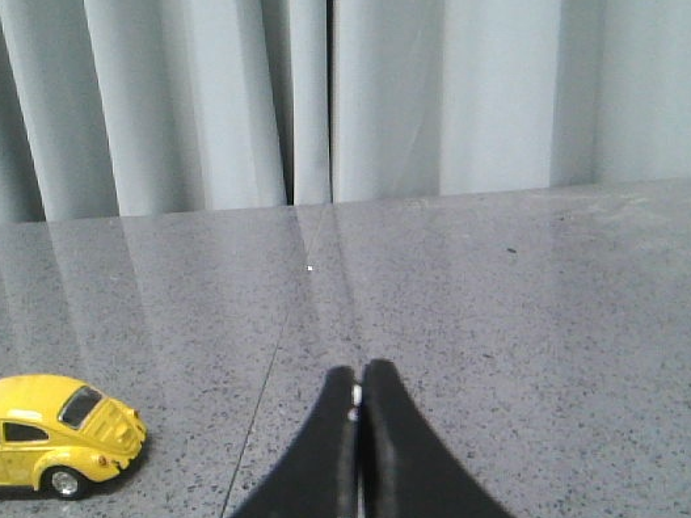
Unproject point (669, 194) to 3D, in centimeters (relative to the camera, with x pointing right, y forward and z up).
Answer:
(31.9, 63.4, 6.4)

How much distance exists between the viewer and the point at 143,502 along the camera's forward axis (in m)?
0.28

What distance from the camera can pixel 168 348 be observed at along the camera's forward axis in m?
0.41

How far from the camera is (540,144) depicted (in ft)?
2.25

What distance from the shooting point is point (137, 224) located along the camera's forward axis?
688 mm

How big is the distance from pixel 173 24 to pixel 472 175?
360 mm

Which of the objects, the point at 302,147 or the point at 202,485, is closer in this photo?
the point at 202,485

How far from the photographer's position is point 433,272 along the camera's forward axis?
0.49m

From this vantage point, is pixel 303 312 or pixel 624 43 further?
pixel 624 43

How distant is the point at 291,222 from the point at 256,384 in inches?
12.28

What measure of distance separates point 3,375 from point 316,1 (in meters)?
0.44

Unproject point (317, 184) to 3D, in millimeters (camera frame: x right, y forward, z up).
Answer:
(-30, 709, 82)

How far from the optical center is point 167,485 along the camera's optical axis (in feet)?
0.94

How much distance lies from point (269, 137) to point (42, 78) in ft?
0.82

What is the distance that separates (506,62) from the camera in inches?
26.22

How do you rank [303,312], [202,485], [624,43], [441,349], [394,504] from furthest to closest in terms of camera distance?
1. [624,43]
2. [303,312]
3. [441,349]
4. [202,485]
5. [394,504]

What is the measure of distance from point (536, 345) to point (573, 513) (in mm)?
134

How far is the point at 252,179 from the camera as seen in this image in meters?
0.70

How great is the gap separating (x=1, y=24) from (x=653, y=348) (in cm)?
71.0

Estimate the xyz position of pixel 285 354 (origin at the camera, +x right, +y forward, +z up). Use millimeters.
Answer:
(-36, 387, -57)

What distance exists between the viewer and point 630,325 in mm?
383

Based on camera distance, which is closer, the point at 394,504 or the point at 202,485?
the point at 394,504

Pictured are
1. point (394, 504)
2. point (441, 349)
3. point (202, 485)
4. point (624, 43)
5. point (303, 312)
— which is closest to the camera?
point (394, 504)
